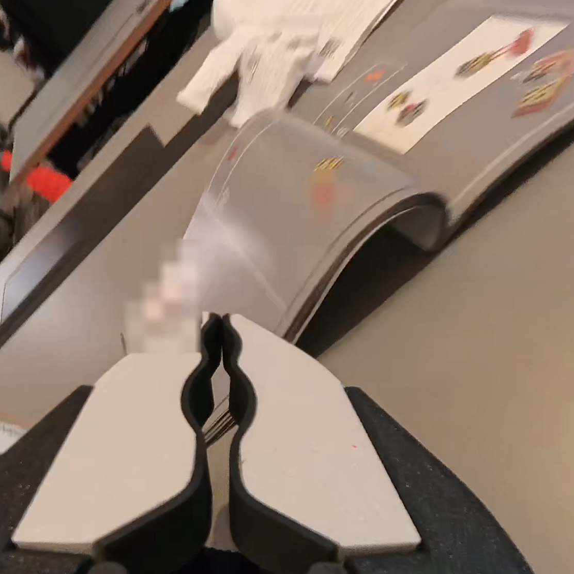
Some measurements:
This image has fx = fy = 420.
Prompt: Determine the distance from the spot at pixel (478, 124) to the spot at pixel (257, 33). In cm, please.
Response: 20.8

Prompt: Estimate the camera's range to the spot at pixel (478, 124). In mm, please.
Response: 195

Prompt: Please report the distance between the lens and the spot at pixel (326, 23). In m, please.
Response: 0.316

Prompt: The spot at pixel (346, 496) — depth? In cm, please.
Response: 6.8

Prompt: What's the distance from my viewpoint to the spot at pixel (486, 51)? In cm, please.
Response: 22.7

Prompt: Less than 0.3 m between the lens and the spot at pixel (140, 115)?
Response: No.

